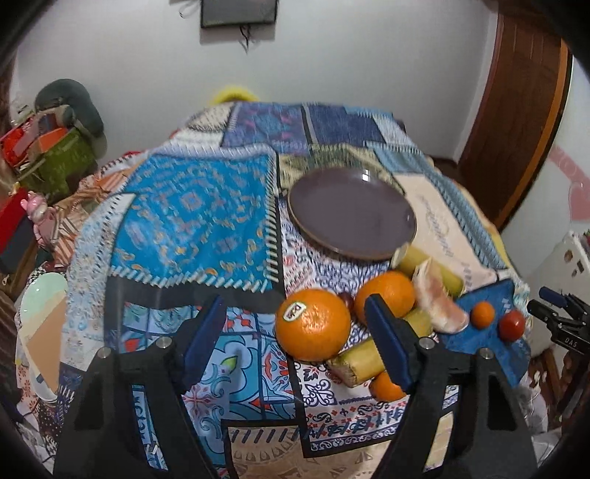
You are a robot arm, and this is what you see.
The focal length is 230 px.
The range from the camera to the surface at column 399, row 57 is 106.3 cm.
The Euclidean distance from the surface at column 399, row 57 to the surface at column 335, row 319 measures 171.4 cm.
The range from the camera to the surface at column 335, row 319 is 17.6 cm.
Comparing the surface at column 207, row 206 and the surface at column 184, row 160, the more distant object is the surface at column 184, row 160.
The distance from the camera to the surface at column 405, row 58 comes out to 107.0 cm.
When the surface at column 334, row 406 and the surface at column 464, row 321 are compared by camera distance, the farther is the surface at column 464, row 321.
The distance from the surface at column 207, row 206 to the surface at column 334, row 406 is 28.9 cm.
